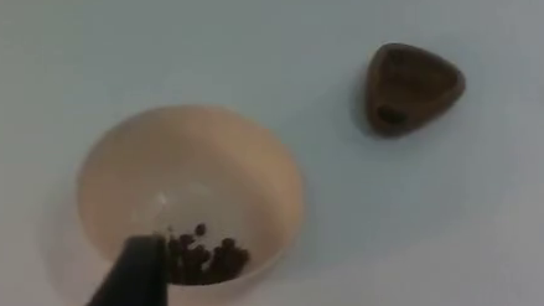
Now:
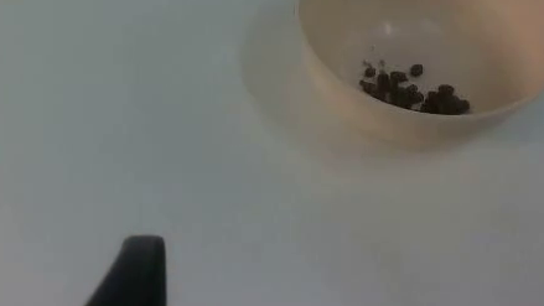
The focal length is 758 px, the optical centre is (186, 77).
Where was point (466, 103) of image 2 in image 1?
[246, 252]
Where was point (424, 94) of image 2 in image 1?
[211, 251]
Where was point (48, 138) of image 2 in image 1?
out of view
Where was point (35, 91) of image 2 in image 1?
out of view
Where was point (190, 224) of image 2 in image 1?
out of view
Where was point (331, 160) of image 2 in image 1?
out of view
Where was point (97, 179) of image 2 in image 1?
out of view
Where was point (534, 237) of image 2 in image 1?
out of view
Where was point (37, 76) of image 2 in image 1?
out of view
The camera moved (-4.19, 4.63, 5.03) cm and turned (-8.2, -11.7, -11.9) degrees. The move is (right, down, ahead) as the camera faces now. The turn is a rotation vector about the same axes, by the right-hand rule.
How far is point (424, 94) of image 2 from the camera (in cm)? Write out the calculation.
In image 1: (211, 251)
Lens distortion: small
With the camera's turn undone = (211, 251) rotated by (8.2, 11.7, 11.9) degrees = (340, 160)
Disparity in x = 340 - 424 = -84 px
Pixels from centre = 340 - 186 = 154 px
Depth = (focal length · move right - pixels from centre · move ahead) / disparity = (758 · (-4.19) - 154 · 5.03) / (-84) = (-3176.02 - 774.62) / (-84) = -3950.64 / (-84) = 47.0 cm
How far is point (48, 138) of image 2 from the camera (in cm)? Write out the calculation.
In image 1: out of view, so can't triangulate
Depth by eye ≈ 46.5 cm
